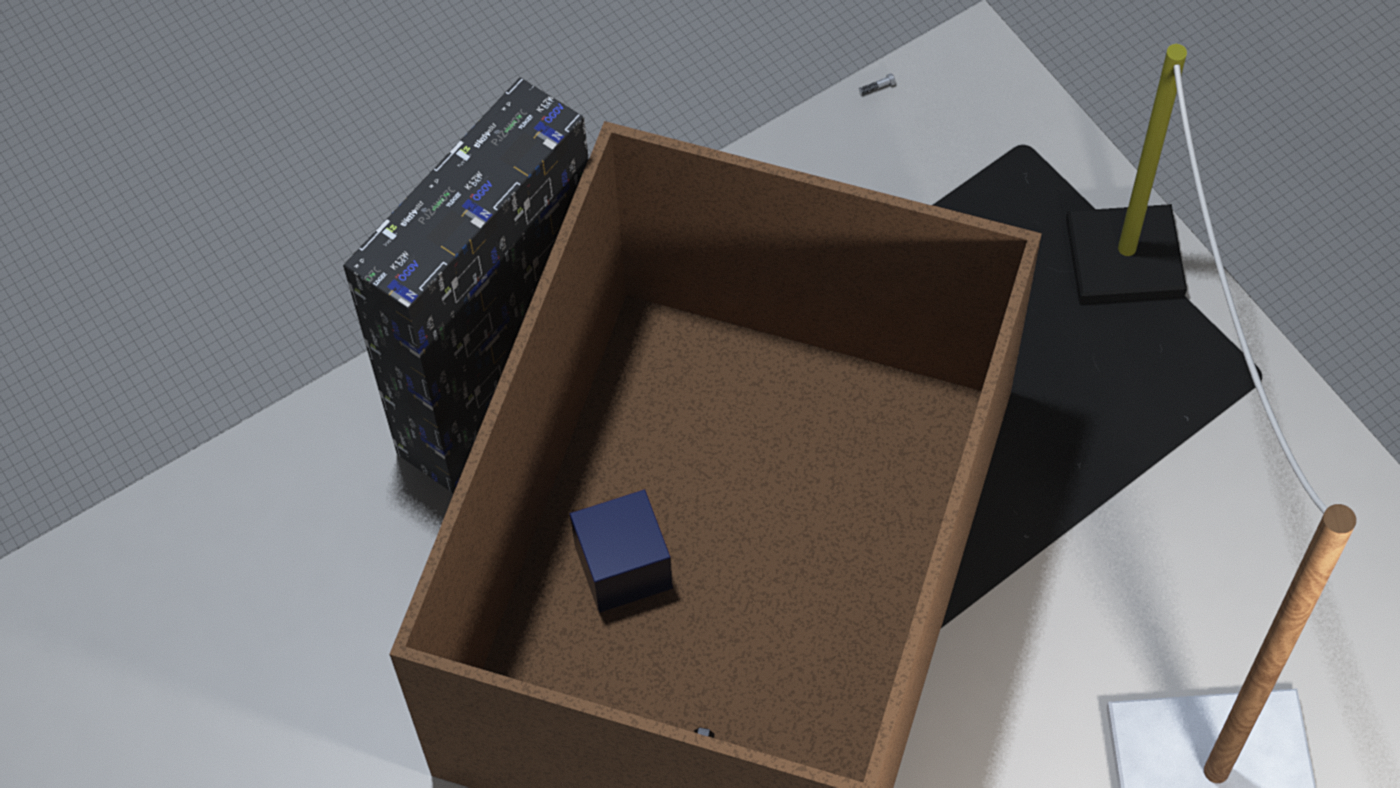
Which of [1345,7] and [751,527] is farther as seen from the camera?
[1345,7]

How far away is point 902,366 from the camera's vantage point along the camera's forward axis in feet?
5.981

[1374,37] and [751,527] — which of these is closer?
[751,527]

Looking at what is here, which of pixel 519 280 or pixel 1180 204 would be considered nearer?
pixel 519 280

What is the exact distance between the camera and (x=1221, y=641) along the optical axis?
172.8 cm

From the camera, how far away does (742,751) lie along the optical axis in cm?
146.5

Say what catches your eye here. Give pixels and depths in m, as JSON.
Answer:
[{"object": "box", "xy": [464, 273], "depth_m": 1.597}]

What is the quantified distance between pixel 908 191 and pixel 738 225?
0.746ft

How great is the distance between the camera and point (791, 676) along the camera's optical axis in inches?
67.64

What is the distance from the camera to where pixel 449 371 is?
1664 mm

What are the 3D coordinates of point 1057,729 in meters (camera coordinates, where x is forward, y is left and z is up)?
(1.701, -0.243, -0.228)

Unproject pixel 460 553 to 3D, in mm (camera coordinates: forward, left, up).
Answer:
(1573, 150, -100)

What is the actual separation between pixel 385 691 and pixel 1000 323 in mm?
493

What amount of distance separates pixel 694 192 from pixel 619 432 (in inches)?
7.99

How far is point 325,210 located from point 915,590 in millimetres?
1283

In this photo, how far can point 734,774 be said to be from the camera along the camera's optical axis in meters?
1.491

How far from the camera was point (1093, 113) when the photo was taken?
2.880m

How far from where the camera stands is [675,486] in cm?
178.7
